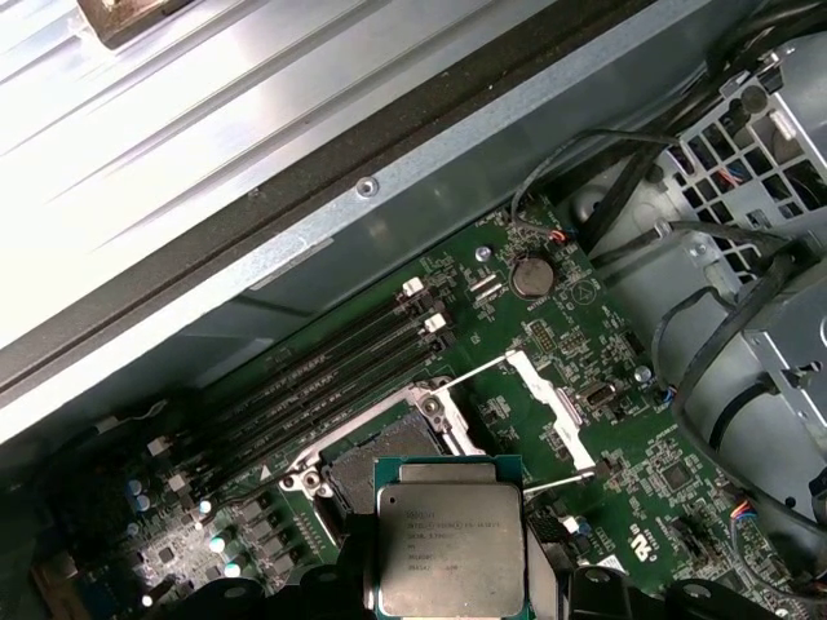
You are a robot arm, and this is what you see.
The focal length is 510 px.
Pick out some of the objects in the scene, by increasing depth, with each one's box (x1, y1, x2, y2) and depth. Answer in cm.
- black cable: [671, 252, 827, 539], 18.4 cm
- black cable: [592, 221, 788, 269], 21.8 cm
- black cable: [651, 287, 733, 390], 21.9 cm
- black cable: [510, 128, 680, 238], 22.3 cm
- green motherboard: [125, 198, 804, 617], 25.3 cm
- black cable: [709, 373, 778, 452], 25.8 cm

